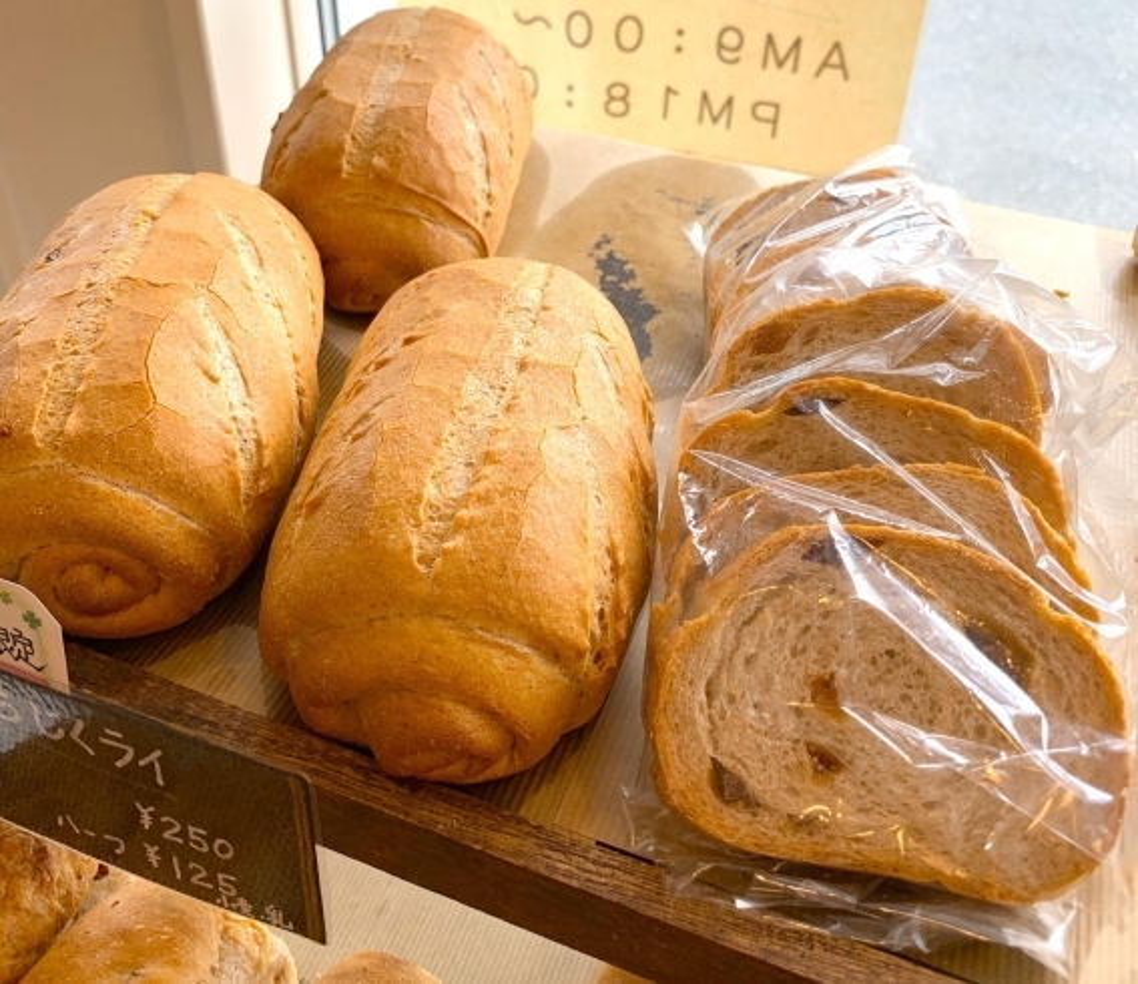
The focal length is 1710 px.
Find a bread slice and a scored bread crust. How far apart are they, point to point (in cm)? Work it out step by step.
Bread slice: at (892, 715), depth ≈ 40.8 cm
Scored bread crust: at (470, 525), depth ≈ 43.8 cm
Gap across the image ≈ 11.2 cm
Depth gap = 43.8 - 40.8 = 3.0 cm
Distance = sqrt(gap across the image^2 + depth gap^2) = sqrt(11.2^2 + 3.0^2) = 11.6 cm
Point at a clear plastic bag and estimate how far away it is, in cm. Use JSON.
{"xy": [888, 583], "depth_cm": 40.8}
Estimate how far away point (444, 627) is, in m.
0.428
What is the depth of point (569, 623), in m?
0.434
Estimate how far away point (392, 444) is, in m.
0.457
